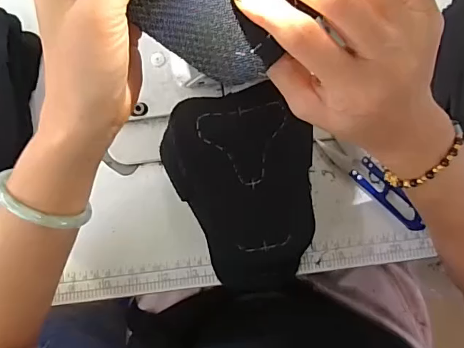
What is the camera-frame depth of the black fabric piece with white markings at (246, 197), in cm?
35.2
